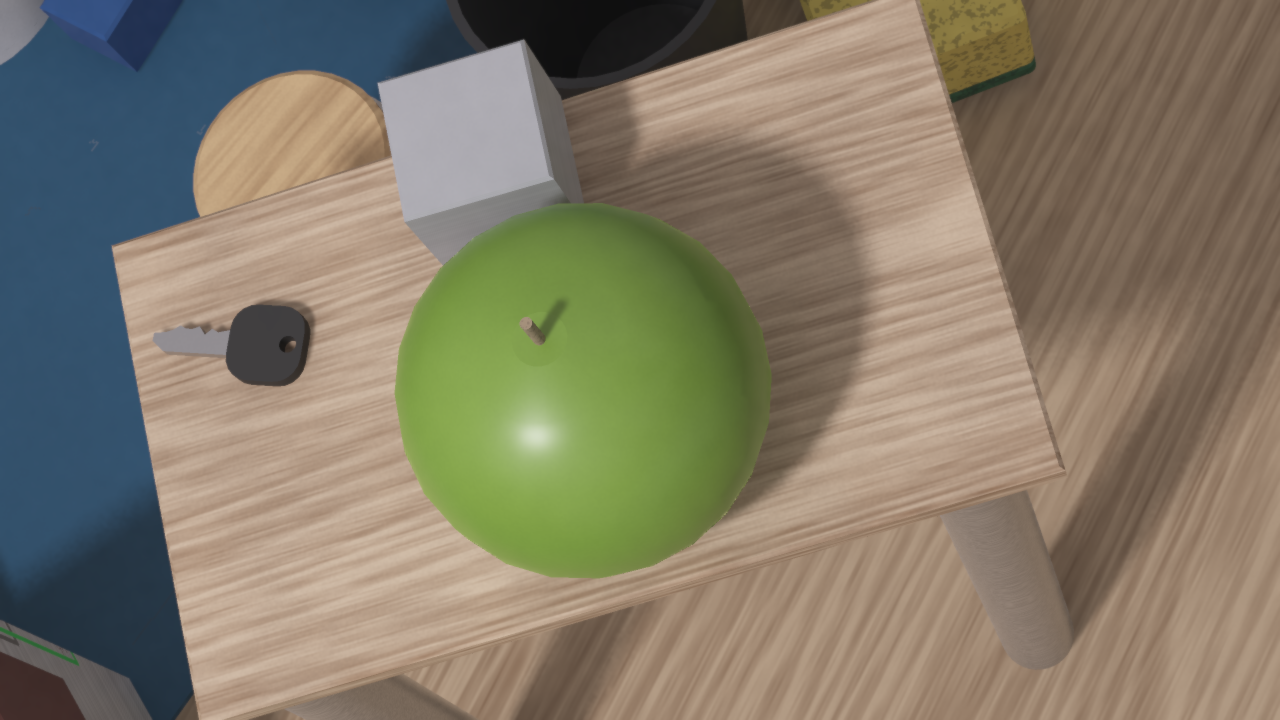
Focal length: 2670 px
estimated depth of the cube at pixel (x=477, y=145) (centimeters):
57.3
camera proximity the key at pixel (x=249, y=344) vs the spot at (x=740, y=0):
key at pixel (x=249, y=344)
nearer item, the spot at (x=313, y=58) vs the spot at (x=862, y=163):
spot at (x=862, y=163)
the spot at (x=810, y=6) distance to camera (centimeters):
78.2
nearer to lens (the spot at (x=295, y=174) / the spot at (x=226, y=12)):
spot at (x=295, y=174)
